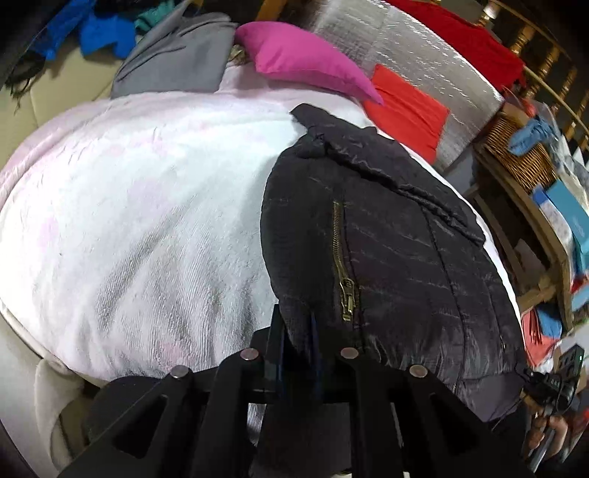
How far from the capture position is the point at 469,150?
0.86m

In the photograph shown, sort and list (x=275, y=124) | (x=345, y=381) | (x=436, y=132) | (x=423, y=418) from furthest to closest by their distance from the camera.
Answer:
1. (x=436, y=132)
2. (x=275, y=124)
3. (x=345, y=381)
4. (x=423, y=418)

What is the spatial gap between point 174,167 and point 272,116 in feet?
0.81

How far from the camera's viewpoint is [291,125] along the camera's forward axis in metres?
0.37

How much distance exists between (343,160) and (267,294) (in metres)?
0.21

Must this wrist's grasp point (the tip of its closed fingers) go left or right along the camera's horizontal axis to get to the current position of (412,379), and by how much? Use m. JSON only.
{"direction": "right", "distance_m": 0.041}

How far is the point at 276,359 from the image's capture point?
7.9 cm

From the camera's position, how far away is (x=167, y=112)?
272mm

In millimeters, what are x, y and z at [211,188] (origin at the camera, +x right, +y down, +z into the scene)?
(-80, -60, 204)

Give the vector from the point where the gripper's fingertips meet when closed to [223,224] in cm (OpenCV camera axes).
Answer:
(-6.0, -5.7, 5.5)

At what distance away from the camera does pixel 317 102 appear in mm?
499

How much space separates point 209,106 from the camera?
12.85 inches

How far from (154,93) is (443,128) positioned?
3.611 ft

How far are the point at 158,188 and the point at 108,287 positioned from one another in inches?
4.12

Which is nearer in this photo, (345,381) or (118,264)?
(345,381)

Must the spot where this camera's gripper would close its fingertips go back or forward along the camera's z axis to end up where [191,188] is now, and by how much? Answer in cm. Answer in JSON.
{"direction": "forward", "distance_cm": 6.4}

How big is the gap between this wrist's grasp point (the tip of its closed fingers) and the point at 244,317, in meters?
0.04

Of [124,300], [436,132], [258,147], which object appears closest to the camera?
[124,300]

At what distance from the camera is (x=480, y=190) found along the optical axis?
0.94 metres

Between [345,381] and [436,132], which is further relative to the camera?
[436,132]

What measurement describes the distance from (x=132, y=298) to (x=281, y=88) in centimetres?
56.0

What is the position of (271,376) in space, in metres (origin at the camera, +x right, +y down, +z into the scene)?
(-0.008, 0.045, 0.072)

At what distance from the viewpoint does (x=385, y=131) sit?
71.9 centimetres

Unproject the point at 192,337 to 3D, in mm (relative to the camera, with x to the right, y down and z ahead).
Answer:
(-65, 55, 127)

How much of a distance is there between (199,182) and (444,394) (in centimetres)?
23.9

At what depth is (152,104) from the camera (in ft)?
0.91

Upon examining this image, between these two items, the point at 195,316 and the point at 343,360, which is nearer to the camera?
the point at 343,360
